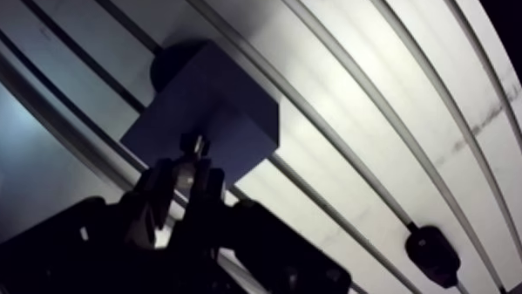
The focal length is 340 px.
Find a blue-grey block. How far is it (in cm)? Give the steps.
Location: (213, 103)
Edge pixels: (164, 89), (253, 167)
Size in the image = sqrt((253 - 164)**2 + (167 - 89)**2) = 118 px
Actual size ~ 7.2 cm
Distance from the camera = focal length * actual size / size in the image = 340 * 7.2 / 118 = 20.7 cm
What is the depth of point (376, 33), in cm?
22.9
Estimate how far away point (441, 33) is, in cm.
22.2
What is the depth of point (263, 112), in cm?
22.1
